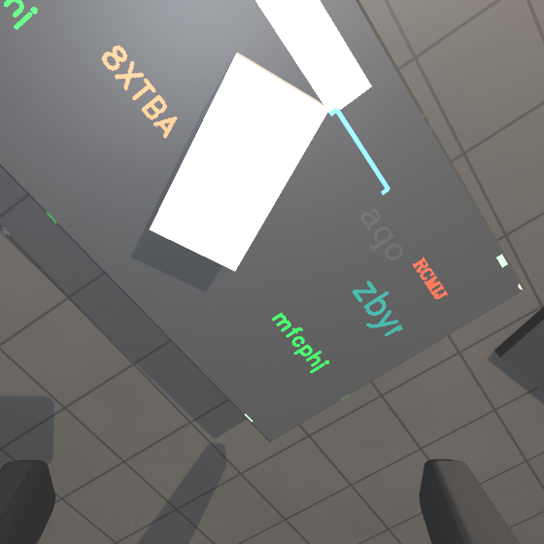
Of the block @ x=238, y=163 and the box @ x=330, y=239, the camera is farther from the box.
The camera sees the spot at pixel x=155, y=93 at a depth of 11.2 cm.
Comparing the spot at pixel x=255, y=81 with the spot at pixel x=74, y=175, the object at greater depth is the spot at pixel x=74, y=175.
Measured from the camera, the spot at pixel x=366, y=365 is 14.5 cm away.
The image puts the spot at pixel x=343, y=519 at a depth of 23.0 cm.
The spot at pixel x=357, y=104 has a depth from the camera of 11.5 cm.
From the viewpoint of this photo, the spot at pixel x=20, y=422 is 19.9 cm away.
